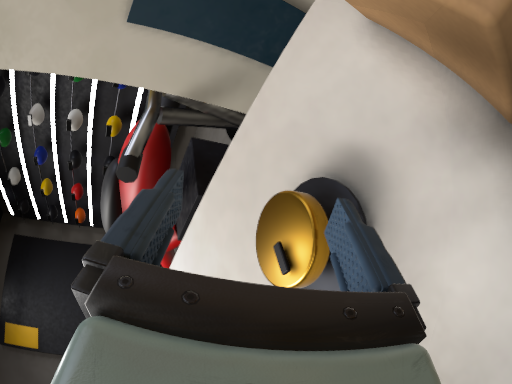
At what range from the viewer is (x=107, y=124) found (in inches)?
108.79

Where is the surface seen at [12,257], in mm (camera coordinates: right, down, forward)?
(-5018, 1350, 3250)

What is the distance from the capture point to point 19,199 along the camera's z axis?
11.058ft

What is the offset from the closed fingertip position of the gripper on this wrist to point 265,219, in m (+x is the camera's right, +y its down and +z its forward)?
(0.009, 0.023, 0.117)

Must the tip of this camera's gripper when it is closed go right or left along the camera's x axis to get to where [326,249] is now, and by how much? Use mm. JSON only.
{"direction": "right", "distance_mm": 60}

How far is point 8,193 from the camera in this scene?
3159 millimetres

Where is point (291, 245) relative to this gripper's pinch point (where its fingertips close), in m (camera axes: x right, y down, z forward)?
(0.031, 0.042, 0.073)

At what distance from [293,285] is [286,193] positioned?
8.9 centimetres

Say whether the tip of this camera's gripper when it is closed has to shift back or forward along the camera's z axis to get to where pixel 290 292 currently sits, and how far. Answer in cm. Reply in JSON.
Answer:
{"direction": "back", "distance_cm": 8.9}

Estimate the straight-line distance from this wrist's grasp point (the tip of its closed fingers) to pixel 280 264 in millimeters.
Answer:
95

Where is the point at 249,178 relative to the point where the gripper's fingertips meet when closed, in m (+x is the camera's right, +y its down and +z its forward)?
(-0.013, -0.031, 0.275)

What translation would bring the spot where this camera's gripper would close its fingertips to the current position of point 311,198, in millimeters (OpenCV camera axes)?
(51, -1, 77)

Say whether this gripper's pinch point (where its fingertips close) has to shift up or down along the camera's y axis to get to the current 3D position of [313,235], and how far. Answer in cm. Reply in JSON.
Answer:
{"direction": "down", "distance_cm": 2.9}

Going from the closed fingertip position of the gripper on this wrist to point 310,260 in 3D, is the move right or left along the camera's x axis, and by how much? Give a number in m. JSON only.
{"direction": "right", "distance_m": 0.045}

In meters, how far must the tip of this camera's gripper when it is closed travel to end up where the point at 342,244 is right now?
0.056

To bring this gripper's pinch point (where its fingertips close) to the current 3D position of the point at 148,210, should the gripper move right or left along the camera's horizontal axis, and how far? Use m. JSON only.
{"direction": "left", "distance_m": 0.048}

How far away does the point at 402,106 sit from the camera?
0.633 feet

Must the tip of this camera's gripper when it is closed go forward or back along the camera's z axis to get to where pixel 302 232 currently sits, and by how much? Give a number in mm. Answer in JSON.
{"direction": "forward", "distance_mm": 63}

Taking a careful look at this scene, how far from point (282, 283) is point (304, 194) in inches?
3.50

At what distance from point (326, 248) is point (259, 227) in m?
0.092
